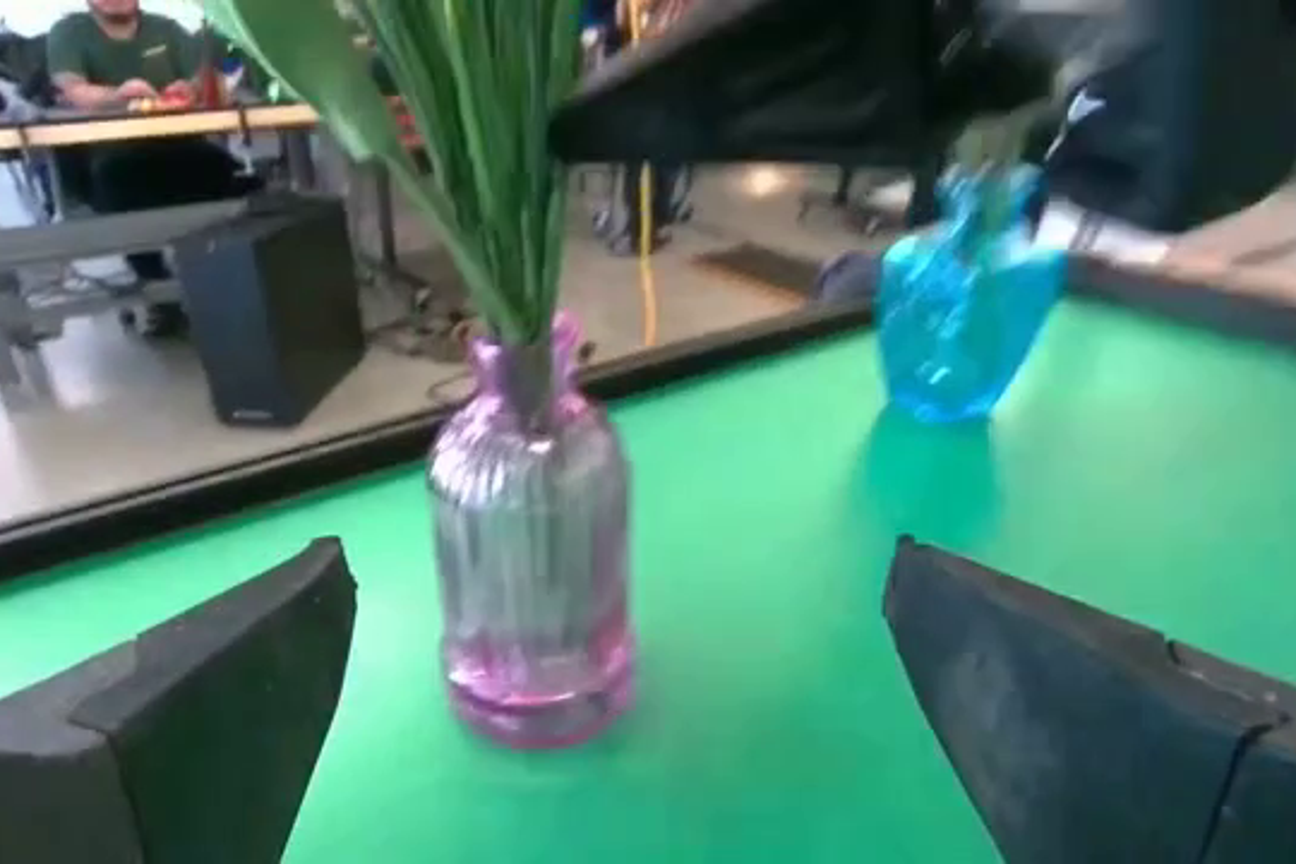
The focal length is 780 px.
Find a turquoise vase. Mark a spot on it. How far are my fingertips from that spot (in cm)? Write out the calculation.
Where the fingertips would meet: at (628, 575), depth ≈ 11.0 cm
Turquoise vase: at (968, 291), depth ≈ 37.9 cm
Ahead = object depth - fingertip depth = 37.9 - 11.0 = 26.9 cm
Right of the fingertips ≈ 19.2 cm
Down from the fingertips ≈ -9.2 cm
Distance = √(ahead² + right² + down²) = √(26.9² + 19.2² + (-9.2)²) = 34.3 cm
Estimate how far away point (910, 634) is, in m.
0.100
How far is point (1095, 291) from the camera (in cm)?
59.6
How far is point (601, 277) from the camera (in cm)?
356.0
